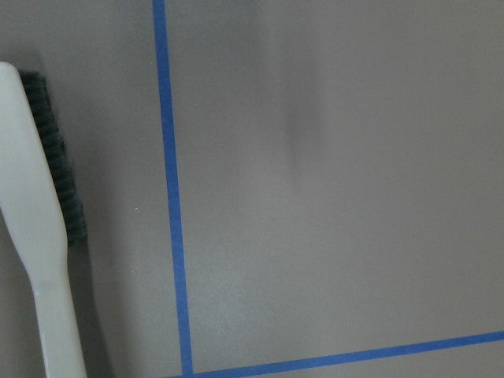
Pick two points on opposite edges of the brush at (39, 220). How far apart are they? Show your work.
Real size ≈ 5.7 cm
Edge pixels: (8, 229), (81, 209)
Size in pixels = √((81 - 8)² + (229 - 209)²) = 76 px
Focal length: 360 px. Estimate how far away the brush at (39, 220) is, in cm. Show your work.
Depth = focal length · real size / size in pixels = 360 · 5.7 / 76 = 27.0 cm
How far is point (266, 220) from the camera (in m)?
0.333
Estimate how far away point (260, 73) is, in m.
0.319
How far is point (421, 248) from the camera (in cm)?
35.6
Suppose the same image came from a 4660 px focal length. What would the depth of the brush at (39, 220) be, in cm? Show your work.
Depth = focal length · real size / size in pixels = 4660 · 5.7 / 76 = 349.5 cm
